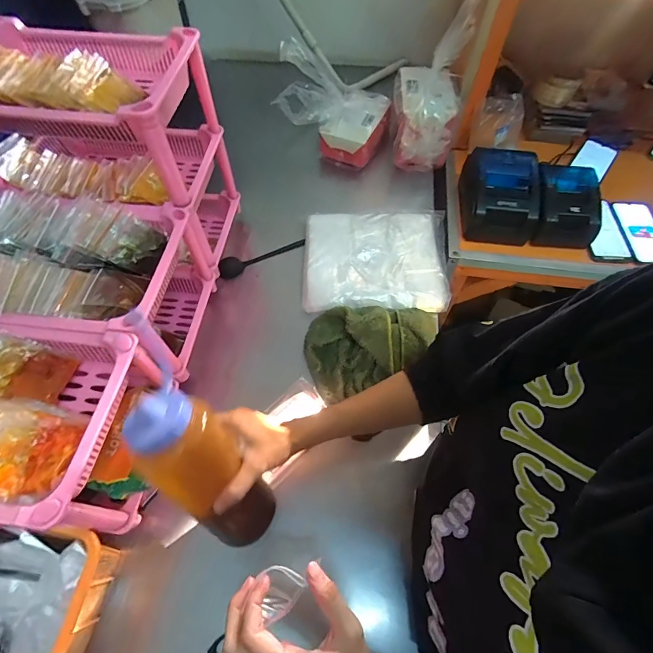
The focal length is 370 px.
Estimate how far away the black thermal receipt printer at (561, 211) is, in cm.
74.1
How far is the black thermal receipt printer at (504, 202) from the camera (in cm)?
74.4
